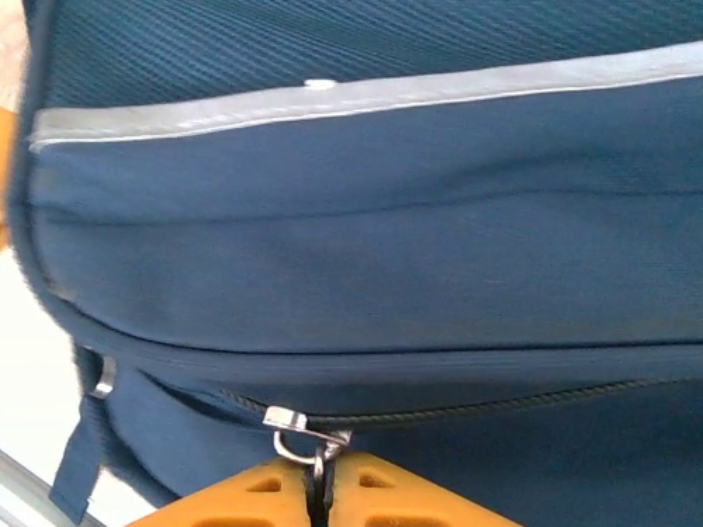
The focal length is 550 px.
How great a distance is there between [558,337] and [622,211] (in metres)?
0.029

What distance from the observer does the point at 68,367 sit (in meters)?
0.279

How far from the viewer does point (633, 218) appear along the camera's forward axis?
0.373 feet

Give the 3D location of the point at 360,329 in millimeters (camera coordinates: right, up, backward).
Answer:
(2, -15, -121)

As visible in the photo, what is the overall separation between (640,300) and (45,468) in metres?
0.299

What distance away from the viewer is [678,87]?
0.356 ft

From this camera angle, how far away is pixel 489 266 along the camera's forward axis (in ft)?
0.383

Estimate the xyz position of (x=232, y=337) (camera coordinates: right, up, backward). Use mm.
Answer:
(-28, -18, -129)

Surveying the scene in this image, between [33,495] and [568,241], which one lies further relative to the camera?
[33,495]

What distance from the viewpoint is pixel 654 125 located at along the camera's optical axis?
0.362 feet

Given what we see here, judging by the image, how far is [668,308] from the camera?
11.1 cm

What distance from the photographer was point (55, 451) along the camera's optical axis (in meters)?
0.281

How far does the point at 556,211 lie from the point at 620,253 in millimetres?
15

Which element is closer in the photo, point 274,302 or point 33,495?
point 274,302

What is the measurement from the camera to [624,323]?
112 millimetres

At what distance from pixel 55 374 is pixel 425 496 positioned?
0.267 metres

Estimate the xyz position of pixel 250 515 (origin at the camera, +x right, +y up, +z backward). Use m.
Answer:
(-0.013, -0.033, -0.069)

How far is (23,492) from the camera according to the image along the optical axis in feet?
0.939

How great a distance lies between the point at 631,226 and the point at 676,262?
0.011m
